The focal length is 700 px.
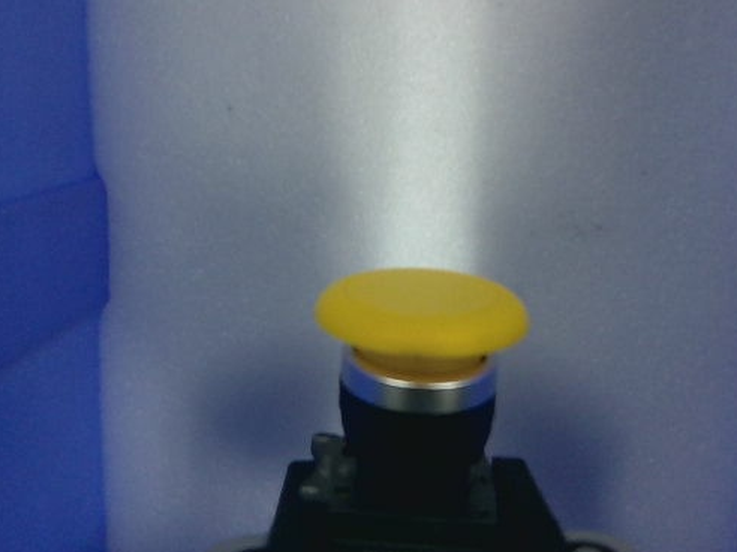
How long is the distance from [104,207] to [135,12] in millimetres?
50

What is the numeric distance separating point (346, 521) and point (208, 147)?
0.102 metres

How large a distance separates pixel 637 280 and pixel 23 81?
155 mm

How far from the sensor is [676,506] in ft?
0.651

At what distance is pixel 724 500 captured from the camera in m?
0.197

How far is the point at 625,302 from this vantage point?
0.185m

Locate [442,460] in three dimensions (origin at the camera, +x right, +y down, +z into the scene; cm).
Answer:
(1.4, 3.4, 13.0)

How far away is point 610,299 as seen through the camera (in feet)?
0.609

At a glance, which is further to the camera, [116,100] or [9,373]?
[116,100]

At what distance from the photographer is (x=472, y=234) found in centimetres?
18.2

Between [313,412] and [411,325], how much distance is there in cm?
6.9

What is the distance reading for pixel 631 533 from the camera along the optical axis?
200mm

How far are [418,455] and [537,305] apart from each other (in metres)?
0.072

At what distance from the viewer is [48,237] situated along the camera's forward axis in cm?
15.8

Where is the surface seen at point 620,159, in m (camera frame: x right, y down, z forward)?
(0.064, -0.030, 0.177)

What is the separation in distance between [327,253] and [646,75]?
92 mm

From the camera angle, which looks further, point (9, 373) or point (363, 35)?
point (363, 35)

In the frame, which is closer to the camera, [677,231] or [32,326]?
[32,326]

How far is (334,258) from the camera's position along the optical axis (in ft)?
0.606

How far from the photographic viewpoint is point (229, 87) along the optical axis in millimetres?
176

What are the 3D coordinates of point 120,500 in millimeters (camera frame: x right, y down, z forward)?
(-72, 65, 204)
